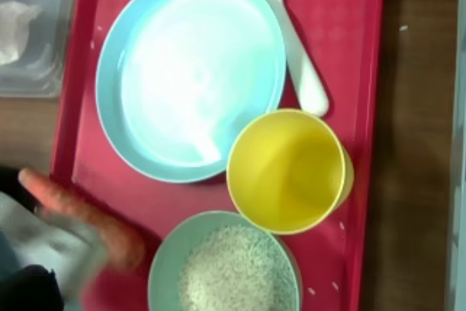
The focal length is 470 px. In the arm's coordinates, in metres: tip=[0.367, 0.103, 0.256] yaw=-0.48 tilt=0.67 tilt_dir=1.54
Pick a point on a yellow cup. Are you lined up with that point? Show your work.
Yellow cup: pixel (289, 167)
Where the gripper would land if lowered straight down: (396, 223)
Gap right in the image ≈ -0.077 m
Gap up in the image ≈ 0.041 m
Image right, in the arm's axes = (cos(yaw), sin(yaw)) = (cos(-0.48), sin(-0.48)) = (0.887, -0.462)
Image up, in the arm's axes = (-sin(yaw), cos(yaw)) = (0.462, 0.887)
Move = gap right × image right + gap up × image up = -0.077 × (0.887, -0.462) + 0.041 × (0.462, 0.887) = (-0.049, 0.072) m
Goal = tip + move = (0.367, 0.103) + (-0.049, 0.072) = (0.318, 0.175) m
Distance to move = √((-0.049)² + 0.072²) = 0.087 m
Lined up (within 0.02 m)? 0.087 ≥ 0.02, so no
